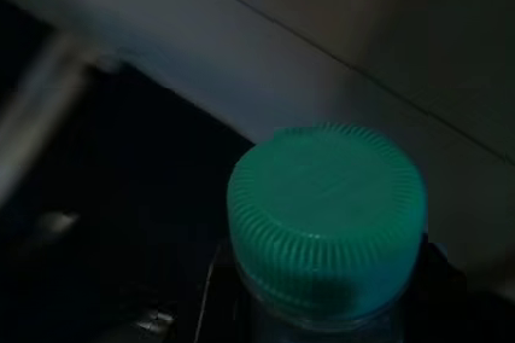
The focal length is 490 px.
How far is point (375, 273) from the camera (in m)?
0.062
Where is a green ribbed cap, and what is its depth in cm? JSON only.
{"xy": [328, 199], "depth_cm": 6.6}
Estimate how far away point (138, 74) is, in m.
0.686
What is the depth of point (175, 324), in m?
0.073
